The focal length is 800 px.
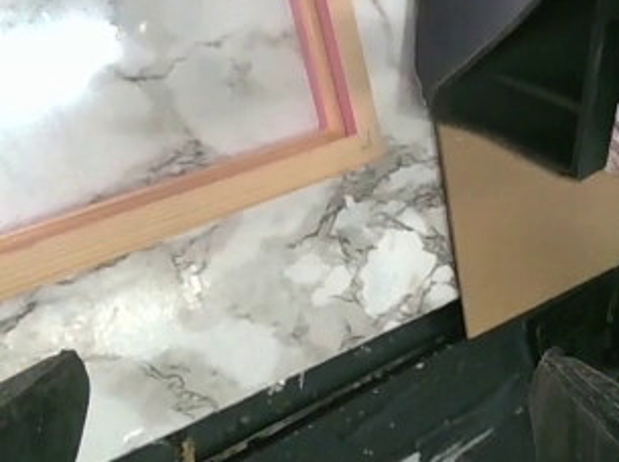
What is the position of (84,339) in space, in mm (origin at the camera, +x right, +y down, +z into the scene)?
(-88, 43, 315)

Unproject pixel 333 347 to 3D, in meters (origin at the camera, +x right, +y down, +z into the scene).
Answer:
(0.012, 0.059, 0.396)

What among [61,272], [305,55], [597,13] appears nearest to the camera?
[597,13]

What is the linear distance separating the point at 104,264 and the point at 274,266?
8.4 centimetres

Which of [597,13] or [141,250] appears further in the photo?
[141,250]

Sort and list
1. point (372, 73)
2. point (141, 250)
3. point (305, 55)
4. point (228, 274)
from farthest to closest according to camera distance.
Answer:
point (372, 73)
point (305, 55)
point (228, 274)
point (141, 250)

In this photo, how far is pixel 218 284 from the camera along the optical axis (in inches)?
13.92

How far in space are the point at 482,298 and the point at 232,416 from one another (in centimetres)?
17.4

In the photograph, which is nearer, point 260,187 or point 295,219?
point 260,187

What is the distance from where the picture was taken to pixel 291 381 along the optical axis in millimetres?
383

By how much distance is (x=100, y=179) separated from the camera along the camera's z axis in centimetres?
31.9

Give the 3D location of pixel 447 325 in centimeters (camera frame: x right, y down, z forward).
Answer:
(8.0, 5.5, 45.3)

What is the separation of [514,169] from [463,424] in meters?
0.16

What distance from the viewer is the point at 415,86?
0.43 m

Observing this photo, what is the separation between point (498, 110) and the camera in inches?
11.65

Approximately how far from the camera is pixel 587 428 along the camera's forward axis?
0.369 feet

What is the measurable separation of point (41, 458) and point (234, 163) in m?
0.24

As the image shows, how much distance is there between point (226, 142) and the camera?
35.7 centimetres

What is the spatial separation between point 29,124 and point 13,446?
210mm

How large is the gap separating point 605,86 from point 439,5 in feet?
0.66

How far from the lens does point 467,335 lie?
453 mm

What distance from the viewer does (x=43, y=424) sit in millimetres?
126

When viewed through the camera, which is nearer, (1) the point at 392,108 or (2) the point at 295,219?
(2) the point at 295,219
